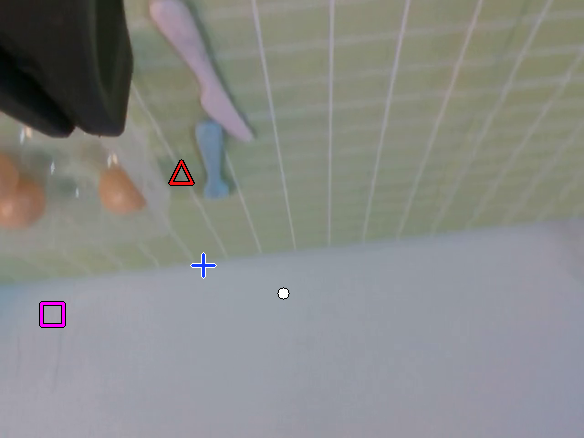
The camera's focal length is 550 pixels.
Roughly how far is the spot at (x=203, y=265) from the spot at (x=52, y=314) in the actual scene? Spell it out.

Eight inches

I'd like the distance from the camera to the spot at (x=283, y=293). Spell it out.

Twenty-eight inches

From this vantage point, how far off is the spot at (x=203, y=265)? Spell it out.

Twenty-nine inches

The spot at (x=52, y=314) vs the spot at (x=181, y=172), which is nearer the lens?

The spot at (x=181, y=172)

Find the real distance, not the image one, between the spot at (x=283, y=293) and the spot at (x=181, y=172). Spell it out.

Eleven inches

